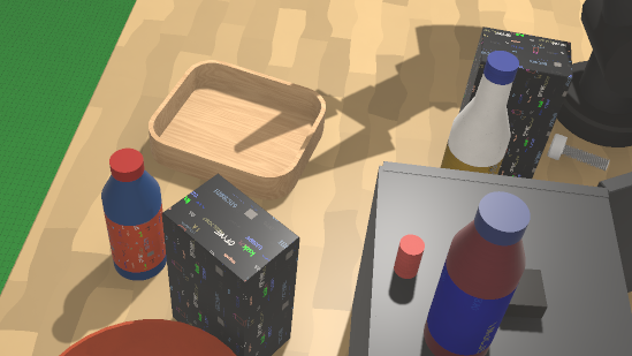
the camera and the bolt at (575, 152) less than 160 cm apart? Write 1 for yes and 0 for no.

1

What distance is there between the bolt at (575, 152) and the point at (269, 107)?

~37.9 cm

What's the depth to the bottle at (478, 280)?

47.9 cm from the camera.

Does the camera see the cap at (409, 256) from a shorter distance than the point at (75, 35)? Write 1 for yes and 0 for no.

1

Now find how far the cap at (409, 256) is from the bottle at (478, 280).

Best guess: 10.1 cm.

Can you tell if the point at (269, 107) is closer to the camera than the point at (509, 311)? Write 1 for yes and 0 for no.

0

